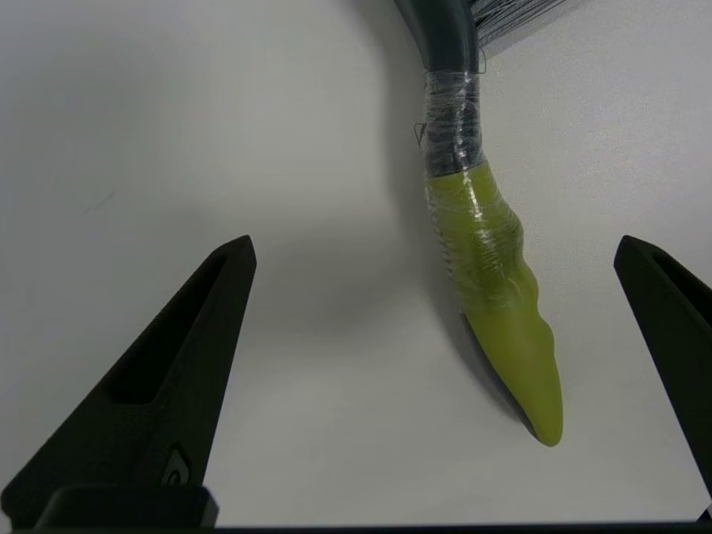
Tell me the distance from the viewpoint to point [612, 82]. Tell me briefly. 160 mm from the camera.
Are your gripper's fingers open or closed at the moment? The gripper's fingers are open, with a wide gap between them.
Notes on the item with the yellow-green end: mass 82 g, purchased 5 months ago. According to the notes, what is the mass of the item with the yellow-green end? The notes give its mass as 82 g.
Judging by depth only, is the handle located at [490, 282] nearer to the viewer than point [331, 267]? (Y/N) Y
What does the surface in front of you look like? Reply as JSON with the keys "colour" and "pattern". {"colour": "white", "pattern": "plain"}
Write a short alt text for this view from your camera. A dark handle with a yellow-green grip wrapped in clear tape lies on a pale surface between two black gripper fingers.
